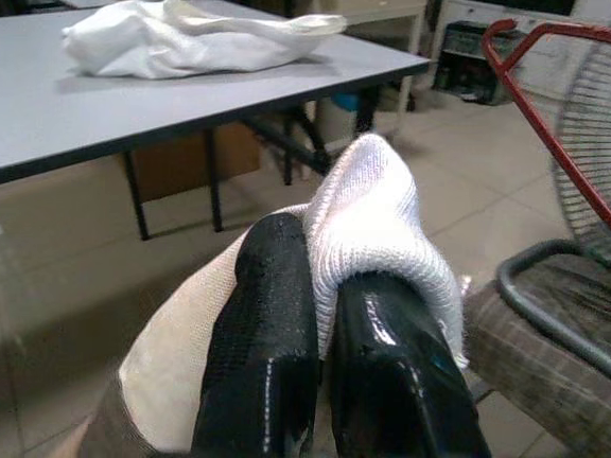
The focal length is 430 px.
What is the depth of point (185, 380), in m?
0.111
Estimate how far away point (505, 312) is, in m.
0.601
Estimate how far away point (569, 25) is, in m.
0.340
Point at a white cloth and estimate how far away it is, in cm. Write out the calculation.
Position in the image: (132, 38)
Edges: (64, 46), (345, 23)
Size in the image = √((345 − 64)² + (46 − 23)²) = 282 px
True size ≈ 37.2 cm
Depth = focal length × true size ÷ size in the image = 430 × 37.2 ÷ 282 = 56.7 cm
